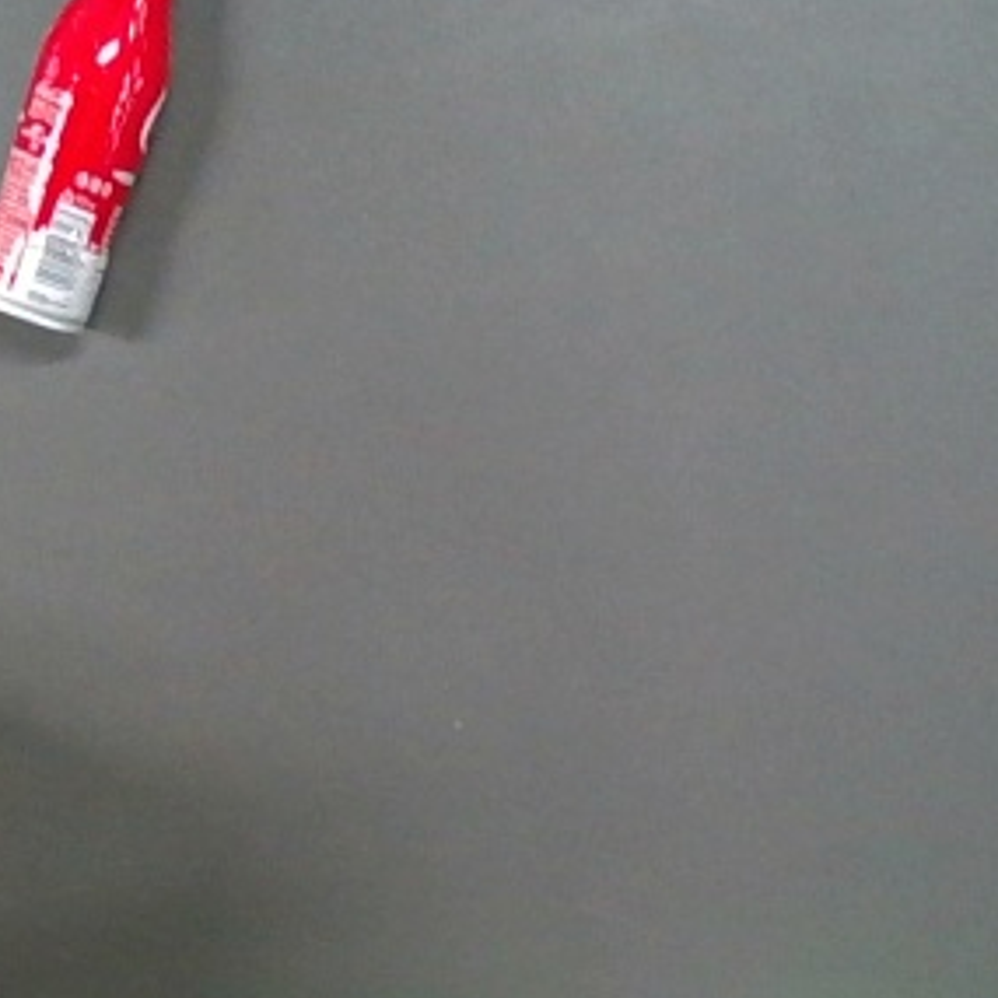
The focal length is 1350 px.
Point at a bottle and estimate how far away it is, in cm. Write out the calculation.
Pixel: (99, 68)
Edges: (33, 74), (156, 115)
Apparent size = √((156 − 33)² + (115 − 74)²) = 130 px
Actual size ≈ 5.1 cm
Depth = focal length × actual size / apparent size = 1350 × 5.1 / 130 = 53.0 cm
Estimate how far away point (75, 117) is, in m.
0.548
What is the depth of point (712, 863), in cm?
67.4
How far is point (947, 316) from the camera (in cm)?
61.4
